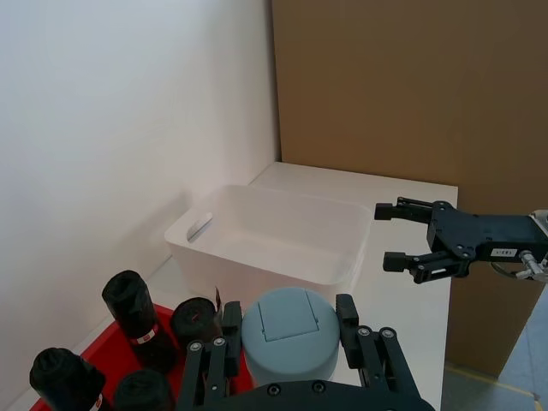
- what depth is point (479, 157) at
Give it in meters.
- Seen from the camera, point (479, 157) lies at a depth of 0.747 meters.
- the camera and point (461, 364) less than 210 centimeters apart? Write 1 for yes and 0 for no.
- 1
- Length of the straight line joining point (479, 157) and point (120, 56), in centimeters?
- The distance from point (479, 157) to point (120, 56) is 73.9 centimeters.
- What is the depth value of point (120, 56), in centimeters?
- The z-distance from the camera to point (120, 56) is 49.1 centimeters.
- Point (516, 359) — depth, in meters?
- The depth of point (516, 359) is 1.113 meters.
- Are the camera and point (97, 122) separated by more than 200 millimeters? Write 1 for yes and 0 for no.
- 1
